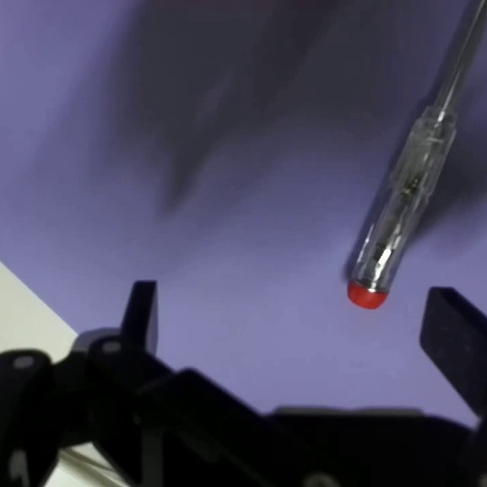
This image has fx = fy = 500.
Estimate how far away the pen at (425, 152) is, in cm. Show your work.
Actual size: about 1.7 cm
Edges: (400, 141), (446, 161)
Size in pixels = sqrt((446 - 400)^2 + (161 - 141)^2) = 50 px
Depth = focal length * actual size / size in pixels = 500 * 1.7 / 50 = 17.0 cm
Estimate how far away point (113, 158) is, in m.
0.20
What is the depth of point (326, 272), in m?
0.21
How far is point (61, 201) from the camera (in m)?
0.21
